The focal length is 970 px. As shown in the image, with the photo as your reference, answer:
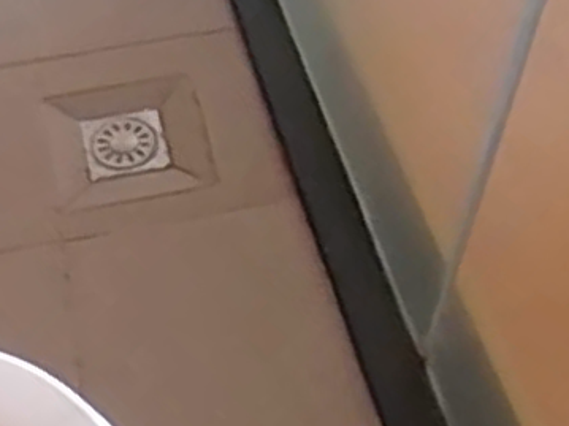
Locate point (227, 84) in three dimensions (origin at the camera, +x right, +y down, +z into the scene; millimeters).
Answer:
(-76, -173, 1301)

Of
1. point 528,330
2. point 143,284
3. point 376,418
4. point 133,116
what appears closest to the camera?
point 376,418

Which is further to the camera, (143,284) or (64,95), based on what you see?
(64,95)

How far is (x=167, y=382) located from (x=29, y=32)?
26.38 inches

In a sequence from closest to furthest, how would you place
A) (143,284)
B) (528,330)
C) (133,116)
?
(143,284)
(133,116)
(528,330)

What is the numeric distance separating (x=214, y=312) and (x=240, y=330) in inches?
1.51

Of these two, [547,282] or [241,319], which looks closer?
[241,319]

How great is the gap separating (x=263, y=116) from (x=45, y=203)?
0.31 meters

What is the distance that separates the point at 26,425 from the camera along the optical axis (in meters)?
0.55

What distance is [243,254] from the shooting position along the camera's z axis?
3.796ft

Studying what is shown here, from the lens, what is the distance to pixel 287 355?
1.07 metres

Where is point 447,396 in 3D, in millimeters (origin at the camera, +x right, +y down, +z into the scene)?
(155, 177, 994)

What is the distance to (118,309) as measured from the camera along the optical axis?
3.717ft

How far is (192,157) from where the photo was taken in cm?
124.1

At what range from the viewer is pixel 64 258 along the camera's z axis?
1.17 metres

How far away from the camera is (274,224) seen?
3.841 ft

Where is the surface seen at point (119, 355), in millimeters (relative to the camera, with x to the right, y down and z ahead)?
(-188, 163, 1104)

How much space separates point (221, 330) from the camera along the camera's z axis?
110.6cm

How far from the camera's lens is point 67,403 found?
1.825 ft

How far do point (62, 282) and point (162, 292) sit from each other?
0.391 ft

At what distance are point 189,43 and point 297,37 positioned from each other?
0.531 ft

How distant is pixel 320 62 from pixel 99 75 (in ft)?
1.11

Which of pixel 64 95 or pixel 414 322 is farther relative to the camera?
pixel 64 95
